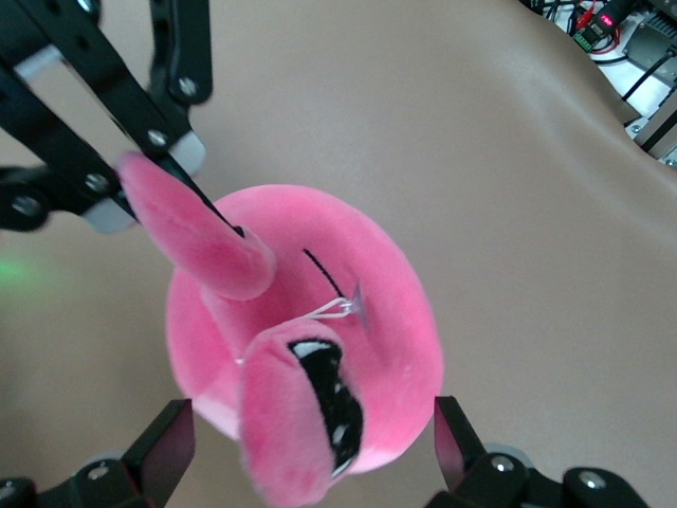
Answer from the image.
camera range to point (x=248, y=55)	70.5 centimeters
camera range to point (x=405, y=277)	22.9 centimeters
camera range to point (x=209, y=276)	17.4 centimeters
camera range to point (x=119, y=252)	65.1 centimeters
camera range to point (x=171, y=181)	16.2 centimeters
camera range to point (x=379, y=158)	59.8 centimeters
